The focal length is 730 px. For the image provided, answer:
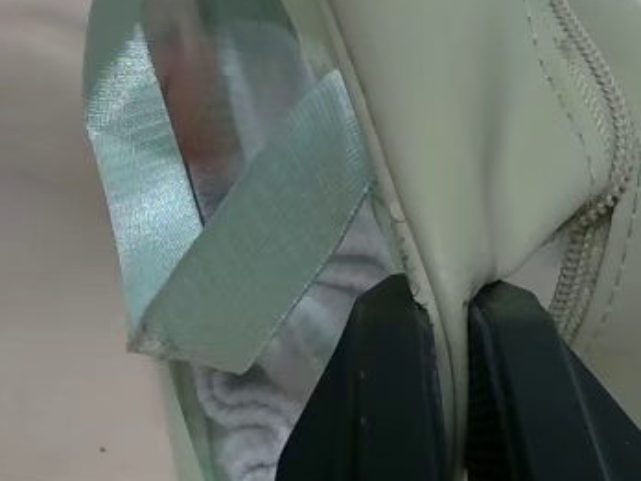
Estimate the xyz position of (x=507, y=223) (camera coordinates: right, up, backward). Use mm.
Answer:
(25, 2, -94)

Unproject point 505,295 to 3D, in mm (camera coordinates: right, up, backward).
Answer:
(22, -6, -84)

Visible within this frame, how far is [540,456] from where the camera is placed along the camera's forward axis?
6.4 cm

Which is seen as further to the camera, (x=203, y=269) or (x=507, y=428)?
(x=203, y=269)

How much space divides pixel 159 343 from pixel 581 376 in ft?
0.272

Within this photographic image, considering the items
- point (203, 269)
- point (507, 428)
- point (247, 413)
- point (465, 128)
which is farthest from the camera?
point (247, 413)

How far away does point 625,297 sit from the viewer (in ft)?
0.352

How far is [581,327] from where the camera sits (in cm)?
10.6

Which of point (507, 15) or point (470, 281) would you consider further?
point (507, 15)

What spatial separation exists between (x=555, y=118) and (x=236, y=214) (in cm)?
5.1

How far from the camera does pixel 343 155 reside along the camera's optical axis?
10.0 centimetres

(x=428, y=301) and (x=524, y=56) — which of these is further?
(x=524, y=56)

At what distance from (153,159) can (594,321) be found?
11.0 cm

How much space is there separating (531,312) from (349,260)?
51 mm

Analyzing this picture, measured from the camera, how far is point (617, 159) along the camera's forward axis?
10.6cm

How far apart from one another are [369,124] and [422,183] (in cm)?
1.2

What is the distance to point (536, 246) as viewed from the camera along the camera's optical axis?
9.5 cm

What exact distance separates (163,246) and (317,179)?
6.7cm

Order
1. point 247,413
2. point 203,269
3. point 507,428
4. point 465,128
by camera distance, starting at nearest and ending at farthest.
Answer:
1. point 507,428
2. point 465,128
3. point 203,269
4. point 247,413

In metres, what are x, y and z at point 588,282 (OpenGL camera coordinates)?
(0.039, -0.006, -0.104)

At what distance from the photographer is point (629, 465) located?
0.211 ft

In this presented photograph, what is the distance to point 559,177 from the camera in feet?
0.327

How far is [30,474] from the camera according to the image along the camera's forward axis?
19.2 cm
